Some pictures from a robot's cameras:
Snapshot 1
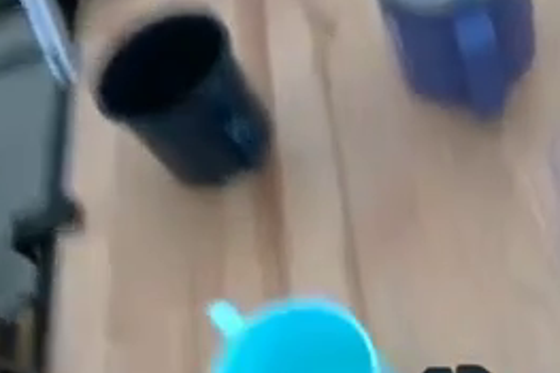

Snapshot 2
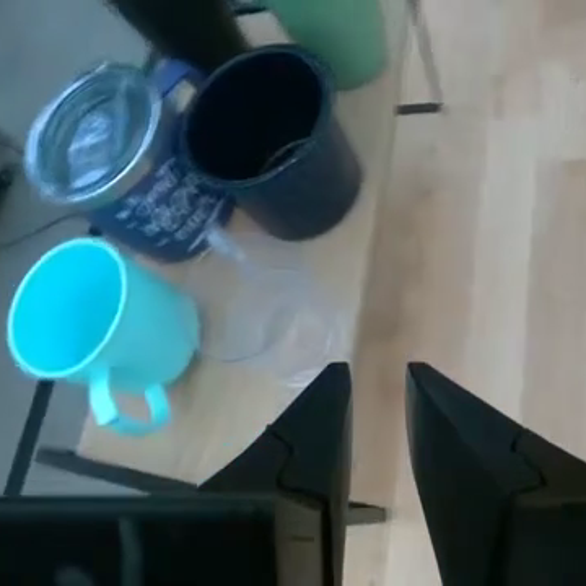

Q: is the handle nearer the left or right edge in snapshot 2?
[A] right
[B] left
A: B
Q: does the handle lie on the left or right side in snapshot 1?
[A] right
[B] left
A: A
